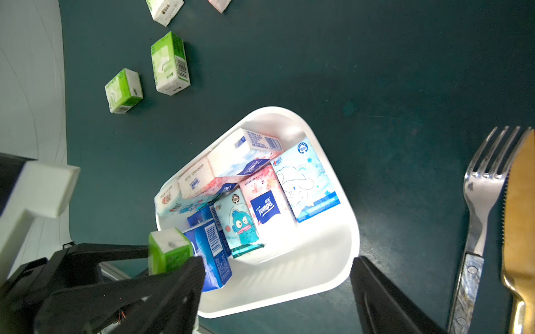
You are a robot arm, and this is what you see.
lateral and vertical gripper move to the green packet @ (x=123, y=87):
28.6 centimetres to the left / 5.1 centimetres up
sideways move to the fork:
18.2 centimetres to the right
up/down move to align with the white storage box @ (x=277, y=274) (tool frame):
12.4 centimetres down
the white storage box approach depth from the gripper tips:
8.6 centimetres
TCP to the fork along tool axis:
7.9 centimetres
